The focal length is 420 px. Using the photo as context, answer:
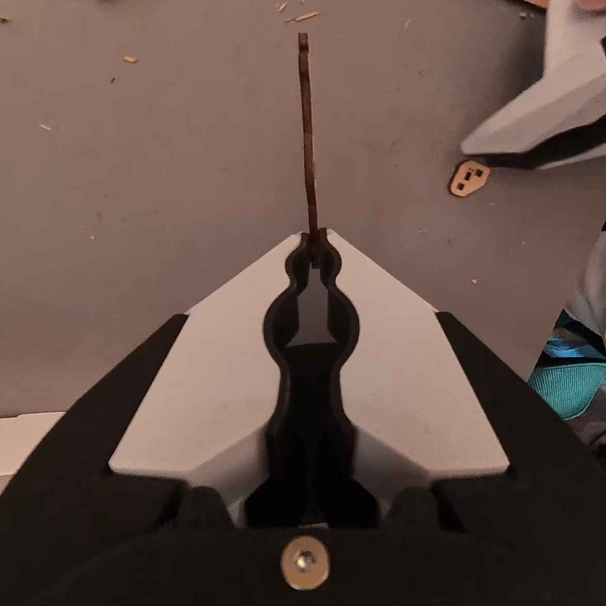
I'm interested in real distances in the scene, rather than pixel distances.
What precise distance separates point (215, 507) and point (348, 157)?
0.532ft

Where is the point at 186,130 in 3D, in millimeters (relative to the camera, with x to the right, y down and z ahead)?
(-46, -70, 164)

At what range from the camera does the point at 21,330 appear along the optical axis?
18.4 cm

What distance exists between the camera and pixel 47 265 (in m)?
0.174

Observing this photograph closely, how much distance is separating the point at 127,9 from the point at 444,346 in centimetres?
15.3

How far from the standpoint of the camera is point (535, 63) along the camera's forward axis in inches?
7.48

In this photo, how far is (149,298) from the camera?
19.3cm

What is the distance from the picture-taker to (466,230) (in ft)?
0.739

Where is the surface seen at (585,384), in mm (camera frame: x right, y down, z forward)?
(365, 102, 529)

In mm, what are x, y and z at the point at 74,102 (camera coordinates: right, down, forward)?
(-82, -74, 149)

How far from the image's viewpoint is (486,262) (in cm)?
24.1

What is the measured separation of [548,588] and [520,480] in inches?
0.64

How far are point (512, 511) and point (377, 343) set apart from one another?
0.038 meters

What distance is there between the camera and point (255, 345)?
0.291ft

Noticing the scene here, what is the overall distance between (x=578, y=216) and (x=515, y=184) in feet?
0.191

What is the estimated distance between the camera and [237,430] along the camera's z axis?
7.2 centimetres

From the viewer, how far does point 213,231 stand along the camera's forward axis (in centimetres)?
18.6
